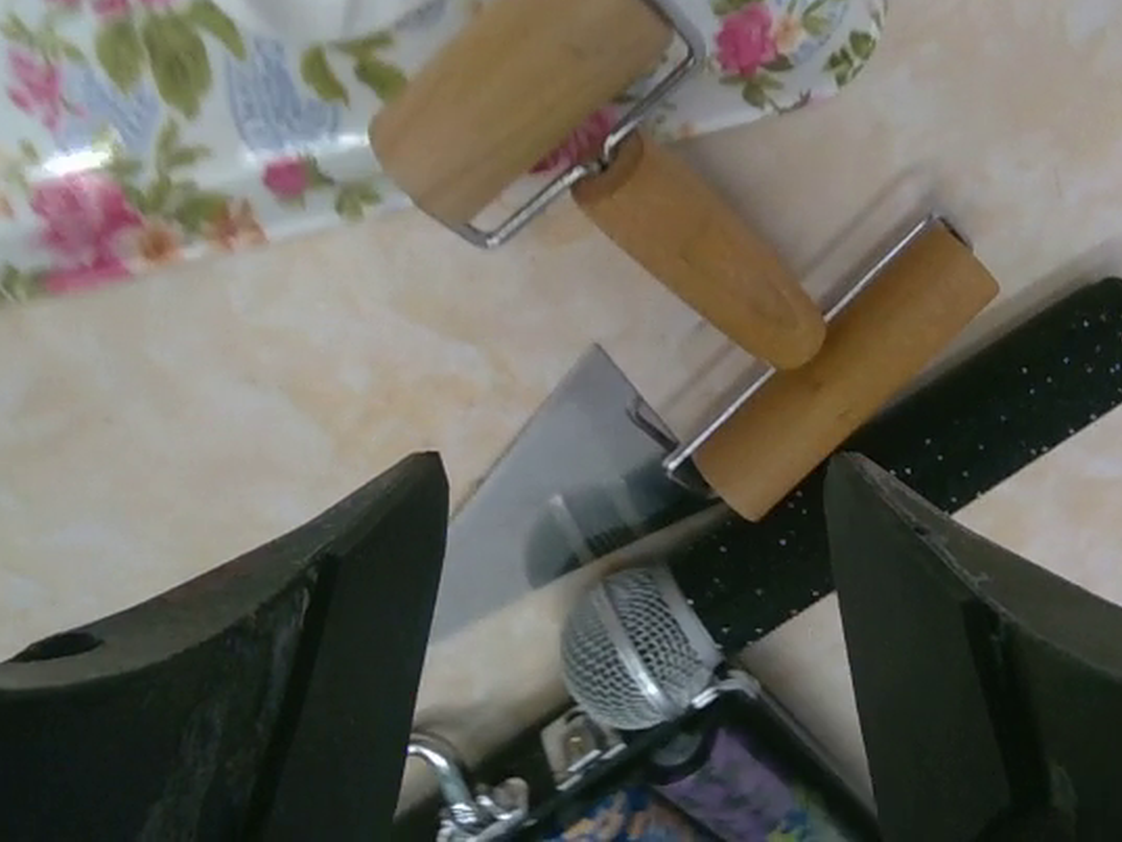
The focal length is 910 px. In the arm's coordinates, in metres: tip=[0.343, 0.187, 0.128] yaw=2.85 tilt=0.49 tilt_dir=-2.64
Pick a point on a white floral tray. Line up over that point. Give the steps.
White floral tray: pixel (49, 136)
Going straight down, the gripper lands at: (499, 232)
Gap right in the picture ~ -0.094 m
Gap up in the picture ~ 0.034 m
Picture right, in the arm's axes = (cos(yaw), sin(yaw)) = (cos(2.85), sin(2.85)) = (-0.958, 0.287)
Picture up, in the arm's axes = (-sin(yaw), cos(yaw)) = (-0.287, -0.958)
Move = gap right * picture right + gap up * picture up = -0.094 * (-0.958, 0.287) + 0.034 * (-0.287, -0.958) = (0.080, -0.060) m
Target = tip + move = (0.343, 0.187) + (0.080, -0.060) = (0.423, 0.127) m
Distance to move = sqrt(0.080**2 + (-0.060)**2) = 0.100 m
Already lined up (within 0.02 m)? 0.100 >= 0.02, so no
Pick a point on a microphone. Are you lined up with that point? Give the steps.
Microphone: pixel (669, 617)
Going straight down, the gripper lands at: (499, 232)
Gap right in the picture ~ 0.039 m
Gap up in the picture ~ -0.126 m
Picture right, in the arm's axes = (cos(yaw), sin(yaw)) = (cos(2.85), sin(2.85)) = (-0.958, 0.287)
Picture up, in the arm's axes = (-sin(yaw), cos(yaw)) = (-0.287, -0.958)
Move = gap right * picture right + gap up * picture up = 0.039 * (-0.958, 0.287) + (-0.126) * (-0.287, -0.958) = (-0.001, 0.132) m
Target = tip + move = (0.343, 0.187) + (-0.001, 0.132) = (0.342, 0.319) m
Distance to move = sqrt((-0.001)**2 + 0.132**2) = 0.132 m
Lined up (within 0.02 m)? 0.132 >= 0.02, so no
